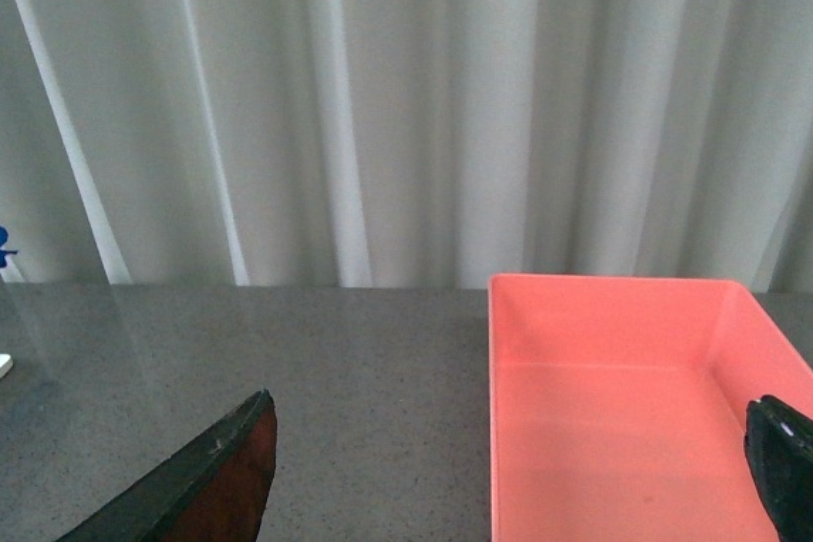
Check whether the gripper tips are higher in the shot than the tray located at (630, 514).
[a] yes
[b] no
a
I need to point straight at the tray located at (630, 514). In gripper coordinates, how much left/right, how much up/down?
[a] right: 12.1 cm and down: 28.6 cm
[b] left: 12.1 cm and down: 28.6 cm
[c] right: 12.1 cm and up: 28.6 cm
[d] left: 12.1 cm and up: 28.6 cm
a
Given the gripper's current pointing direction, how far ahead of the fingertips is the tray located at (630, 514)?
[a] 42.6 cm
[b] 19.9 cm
b
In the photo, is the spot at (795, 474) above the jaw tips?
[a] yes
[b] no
b
